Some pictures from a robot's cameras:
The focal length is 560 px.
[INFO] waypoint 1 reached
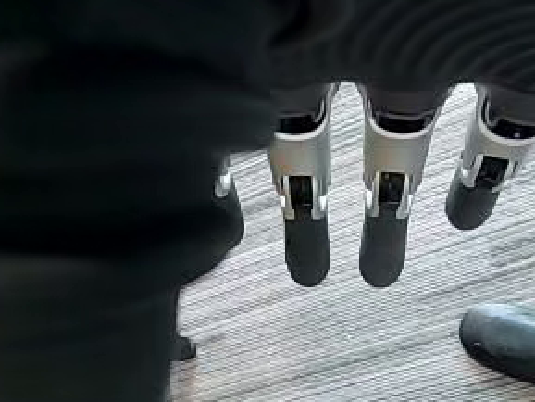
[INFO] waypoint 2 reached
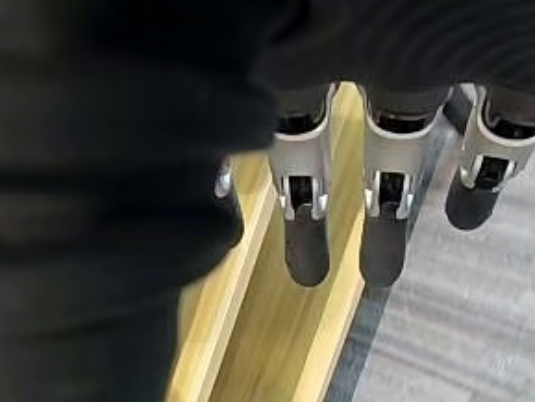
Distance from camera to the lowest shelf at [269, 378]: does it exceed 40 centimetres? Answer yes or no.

Yes

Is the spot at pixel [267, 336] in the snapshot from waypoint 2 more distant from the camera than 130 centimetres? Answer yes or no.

No

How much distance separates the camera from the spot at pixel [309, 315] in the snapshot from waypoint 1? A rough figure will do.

Close to 61 centimetres.

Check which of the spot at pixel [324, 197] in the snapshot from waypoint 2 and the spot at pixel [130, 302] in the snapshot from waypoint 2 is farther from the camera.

That's the spot at pixel [324, 197] in the snapshot from waypoint 2.

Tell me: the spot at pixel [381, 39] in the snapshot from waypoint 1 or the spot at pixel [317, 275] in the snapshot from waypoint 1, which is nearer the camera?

The spot at pixel [381, 39] in the snapshot from waypoint 1 sits closer.

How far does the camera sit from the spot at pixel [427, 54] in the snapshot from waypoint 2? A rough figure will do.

It's 8 centimetres away.

